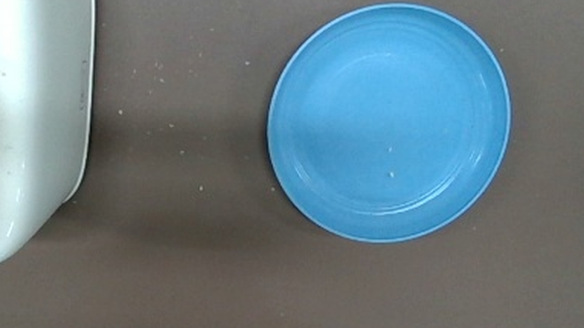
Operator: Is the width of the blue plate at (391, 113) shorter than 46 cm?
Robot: yes
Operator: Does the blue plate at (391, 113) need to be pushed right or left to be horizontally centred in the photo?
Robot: left
